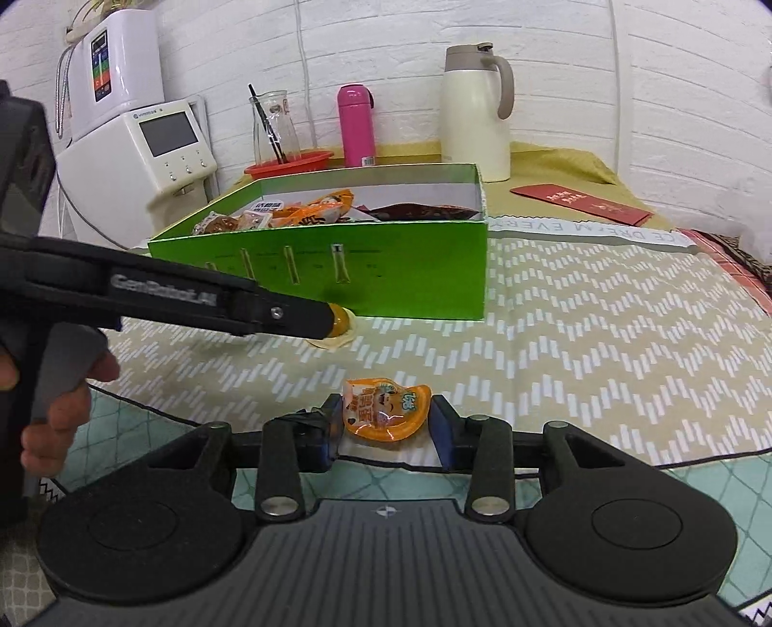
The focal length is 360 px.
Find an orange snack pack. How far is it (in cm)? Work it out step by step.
Location: (385, 410)
Edge pixels: (382, 442), (389, 379)
Apparent span = sqrt((389 - 382)^2 + (442 - 379)^2) = 63 px
Real span: about 2.6 cm
Depth = focal length * real span / apparent span = 360 * 2.6 / 63 = 14.9 cm
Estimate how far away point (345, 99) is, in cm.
60.2
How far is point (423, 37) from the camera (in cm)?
57.0
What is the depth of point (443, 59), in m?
0.590
